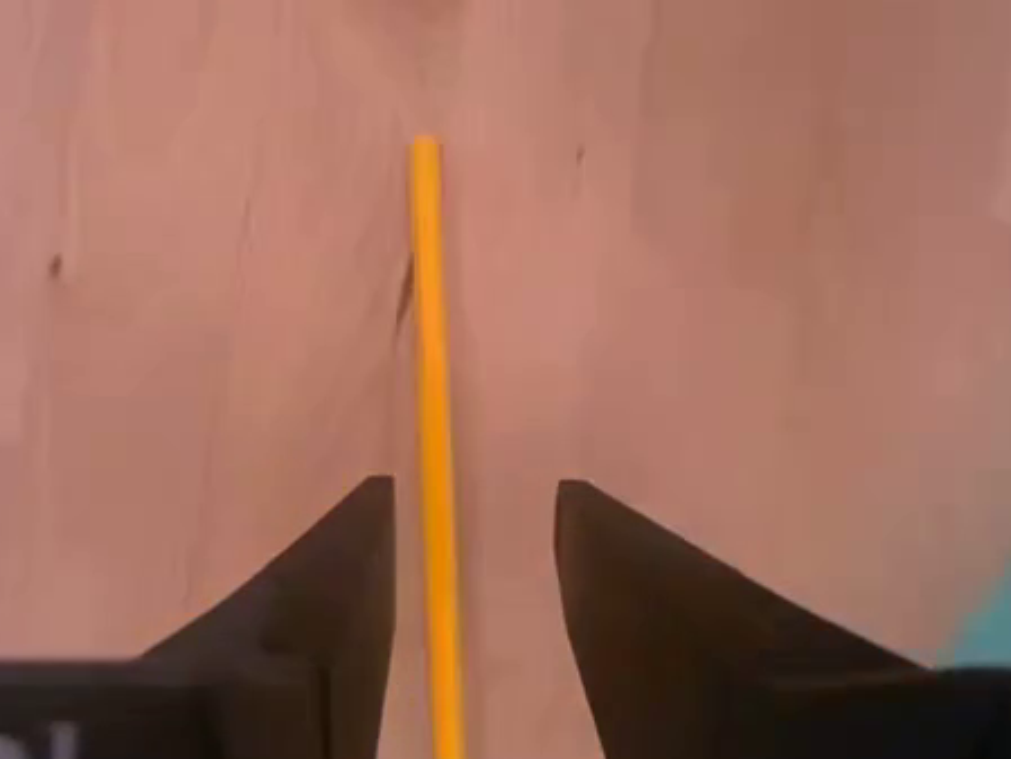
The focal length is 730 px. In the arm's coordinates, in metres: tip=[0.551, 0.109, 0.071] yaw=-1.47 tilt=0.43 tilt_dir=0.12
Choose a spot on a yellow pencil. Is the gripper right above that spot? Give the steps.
Yellow pencil: at (431, 451)
Spot straight below the gripper: (459, 503)
Gap right in the picture ≈ -0.007 m
Gap up in the picture ≈ 0.014 m
Picture right, in the arm's axes = (cos(yaw), sin(yaw)) = (cos(-1.47), sin(-1.47)) = (0.101, -0.995)
Picture up, in the arm's axes = (-sin(yaw), cos(yaw)) = (0.995, 0.101)
Move = gap right * picture right + gap up * picture up = -0.007 * (0.101, -0.995) + 0.014 * (0.995, 0.101) = (0.013, 0.008) m
Goal = tip + move = (0.551, 0.109) + (0.013, 0.008) = (0.564, 0.117) m
Distance to move = sqrt(0.013^2 + 0.008^2) = 0.015 m
Lined up (within 0.02 m)? 0.015 < 0.02, so yes
